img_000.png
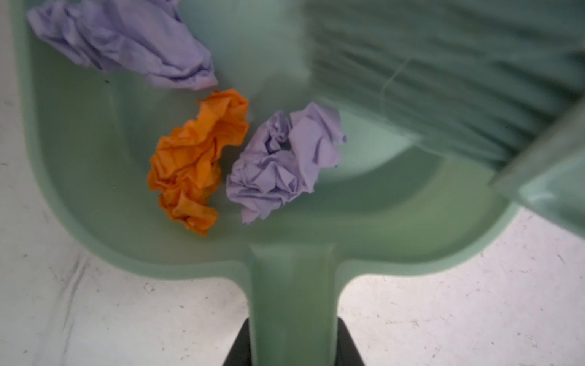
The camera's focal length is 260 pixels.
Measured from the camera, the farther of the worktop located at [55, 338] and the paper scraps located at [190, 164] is the worktop.
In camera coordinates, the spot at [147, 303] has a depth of 4.5 in.
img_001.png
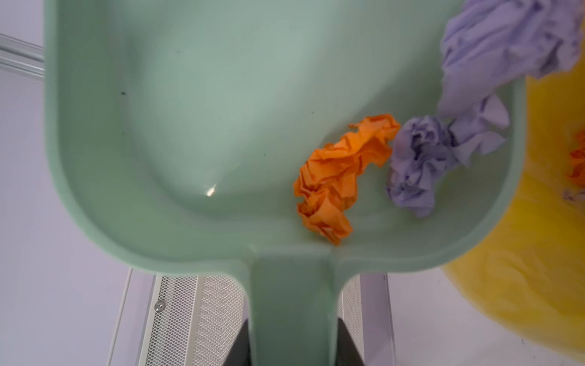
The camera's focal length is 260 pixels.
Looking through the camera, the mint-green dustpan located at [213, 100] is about 3.8 in away.
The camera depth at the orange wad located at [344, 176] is 3.9 in.
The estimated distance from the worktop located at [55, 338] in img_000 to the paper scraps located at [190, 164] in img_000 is 4.4 in.
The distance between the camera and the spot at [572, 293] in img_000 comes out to 4.8 in.
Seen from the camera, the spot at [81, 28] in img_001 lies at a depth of 3.1 in.
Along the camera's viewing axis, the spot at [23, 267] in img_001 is 12.6 in out.
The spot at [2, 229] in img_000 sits 4.0 in from the camera.
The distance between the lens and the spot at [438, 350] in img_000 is 5.1 in.
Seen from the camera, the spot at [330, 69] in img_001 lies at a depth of 3.8 in.
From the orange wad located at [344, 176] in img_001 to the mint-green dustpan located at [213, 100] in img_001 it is 2.2 in.
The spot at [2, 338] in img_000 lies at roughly 4.6 in from the camera.
